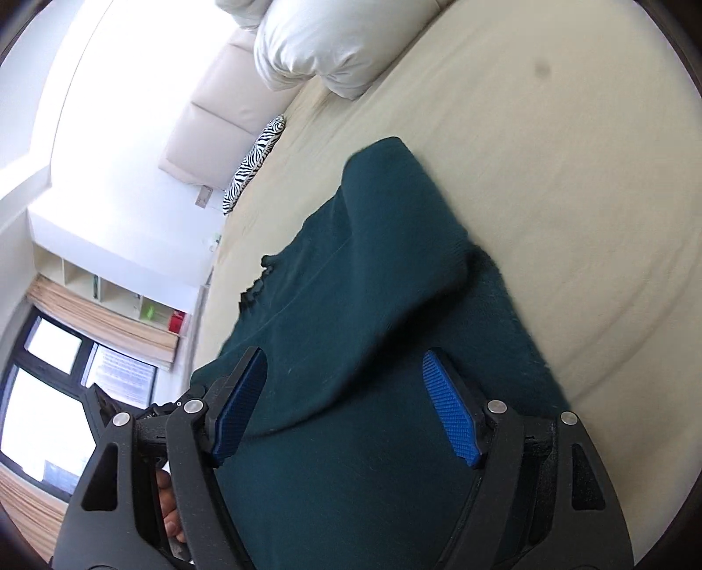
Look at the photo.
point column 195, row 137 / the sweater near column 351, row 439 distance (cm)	185.2
